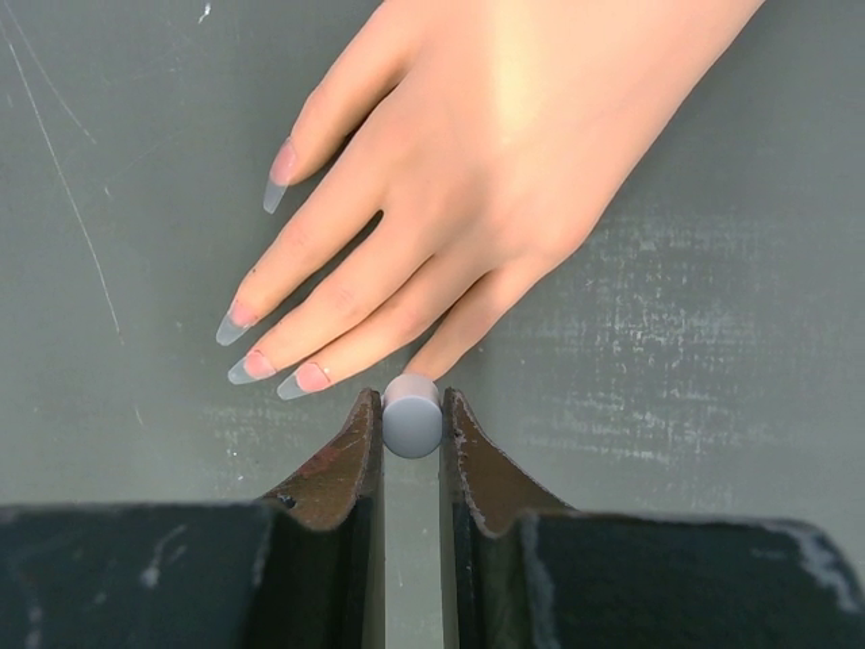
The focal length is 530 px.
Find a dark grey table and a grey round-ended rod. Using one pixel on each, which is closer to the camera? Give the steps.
Dark grey table: at (677, 340), depth ≈ 17.0 cm
Grey round-ended rod: at (412, 417), depth ≈ 12.6 cm
Comparison: 12.6 < 17.0
Closer: grey round-ended rod
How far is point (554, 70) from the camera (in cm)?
12.7
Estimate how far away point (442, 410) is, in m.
0.128
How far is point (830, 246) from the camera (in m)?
0.158
